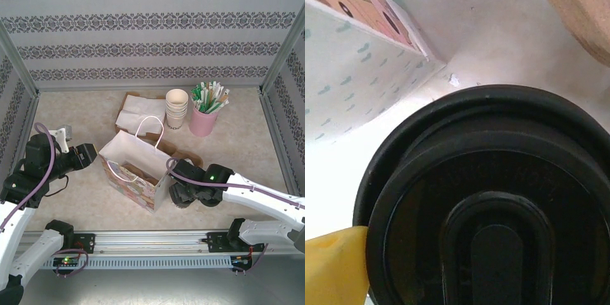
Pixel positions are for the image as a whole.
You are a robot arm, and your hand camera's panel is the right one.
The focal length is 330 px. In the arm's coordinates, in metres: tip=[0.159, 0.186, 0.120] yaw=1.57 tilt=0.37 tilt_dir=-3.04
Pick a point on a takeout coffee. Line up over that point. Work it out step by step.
Takeout coffee: pixel (500, 207)
Spot straight below the gripper: (498, 242)
Gap right in the picture ≈ 0.001 m
Gap up in the picture ≈ 0.015 m
Picture right, in the arm's axes = (cos(yaw), sin(yaw)) = (cos(1.57), sin(1.57)) = (0.001, 1.000)
Picture up, in the arm's axes = (-sin(yaw), cos(yaw)) = (-1.000, 0.001)
Move = gap right × picture right + gap up × picture up = 0.001 × (0.001, 1.000) + 0.015 × (-1.000, 0.001) = (-0.015, 0.001) m
Goal = tip + move = (0.159, 0.186) + (-0.015, 0.001) = (0.144, 0.187) m
Length of the move = √((-0.015)² + 0.001²) = 0.015 m
Lined up before the move (within 0.02 m)? 0.015 < 0.02, so yes
